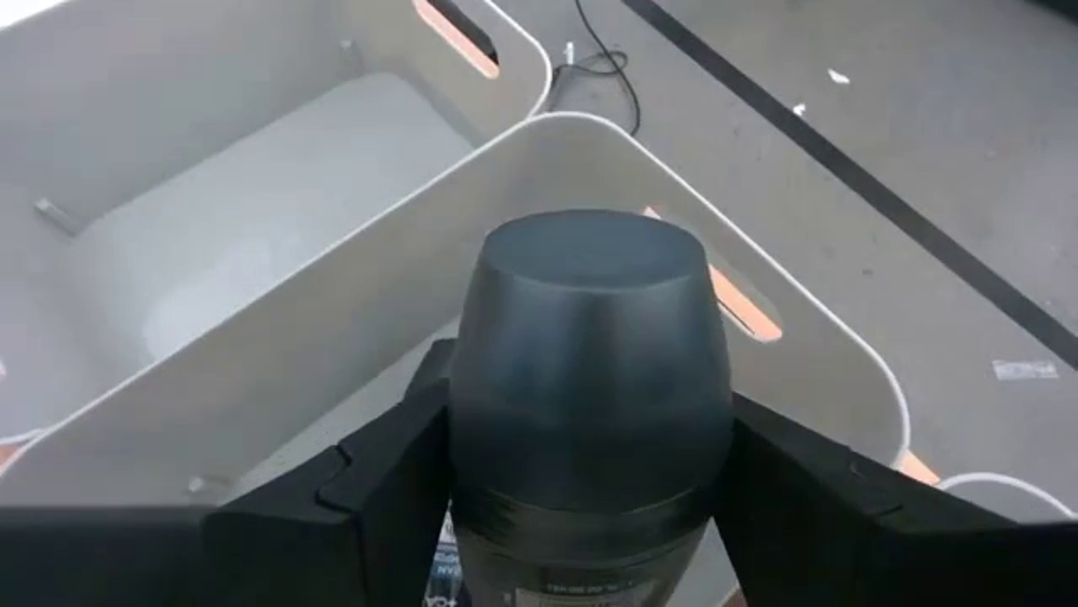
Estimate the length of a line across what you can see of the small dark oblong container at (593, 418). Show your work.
True span ≈ 4.4 cm
Edges: (450, 410), (729, 406)
Apparent span = √((729 - 450)² + (410 - 406)²) = 279 px
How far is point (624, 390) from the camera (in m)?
0.075
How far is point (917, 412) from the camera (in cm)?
112.1
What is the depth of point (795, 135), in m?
1.405
